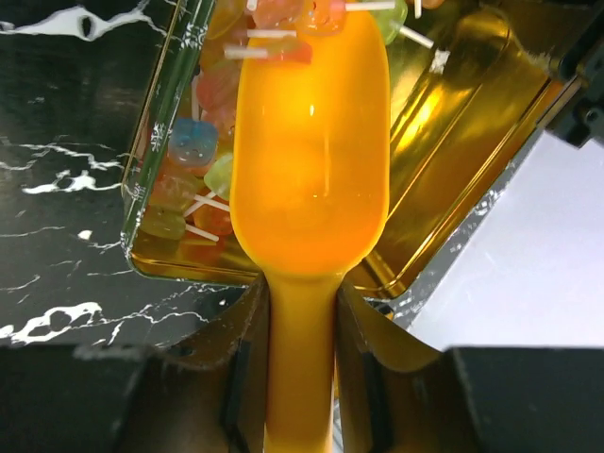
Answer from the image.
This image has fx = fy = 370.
Question: At what distance from the camera does the spot at pixel (281,411) appear (cm)? Roughly is fine. Tell me briefly.
Answer: Close to 11 cm.

Question: Depth estimate for the spot at pixel (281,304), please. (in cm) Roughly is fine. Tell me briefly.
Answer: Roughly 11 cm.

Question: Between the spot at pixel (41,238) and the spot at pixel (184,283), which is nearer the lens? Answer in a sentence.
Answer: That would be the spot at pixel (41,238).

